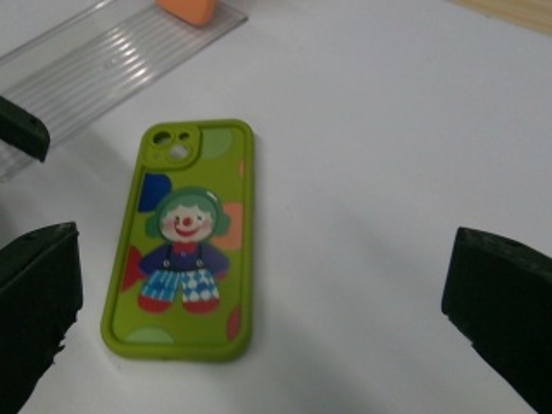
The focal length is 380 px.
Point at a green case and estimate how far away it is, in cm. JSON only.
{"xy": [176, 316], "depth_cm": 18.5}
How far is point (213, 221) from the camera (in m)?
0.210
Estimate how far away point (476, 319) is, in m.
0.078
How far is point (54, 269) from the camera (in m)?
0.075
